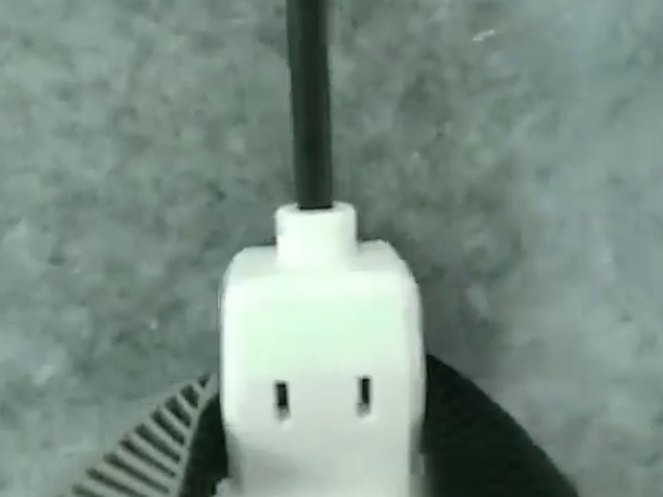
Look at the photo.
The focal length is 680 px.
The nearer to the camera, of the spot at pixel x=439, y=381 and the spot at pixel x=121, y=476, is the spot at pixel x=121, y=476.
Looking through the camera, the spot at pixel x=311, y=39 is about ten centimetres away.
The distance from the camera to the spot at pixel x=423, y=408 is ten centimetres.
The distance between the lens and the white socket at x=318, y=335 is ten centimetres.
